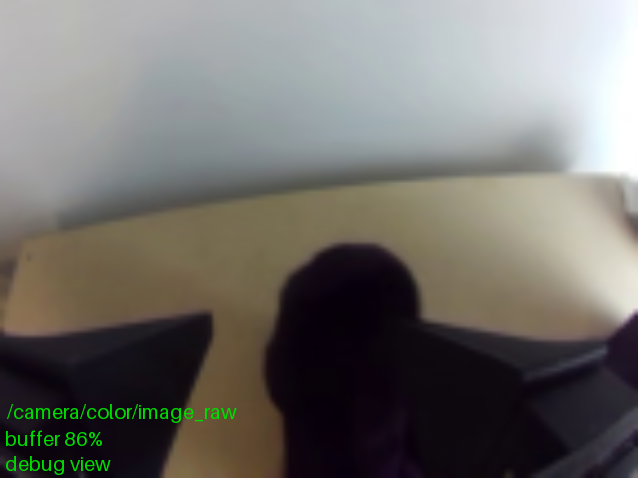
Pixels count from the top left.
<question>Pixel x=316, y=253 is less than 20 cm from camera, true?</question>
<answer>Nope.</answer>
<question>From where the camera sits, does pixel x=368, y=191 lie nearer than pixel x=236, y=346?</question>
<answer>Nope.</answer>
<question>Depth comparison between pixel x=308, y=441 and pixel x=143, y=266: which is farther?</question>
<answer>pixel x=143, y=266</answer>
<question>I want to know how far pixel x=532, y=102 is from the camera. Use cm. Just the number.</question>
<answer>40.2</answer>
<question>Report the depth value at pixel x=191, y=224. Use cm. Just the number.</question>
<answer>28.2</answer>
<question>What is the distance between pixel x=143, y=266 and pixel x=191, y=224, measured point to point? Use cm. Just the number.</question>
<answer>6.4</answer>
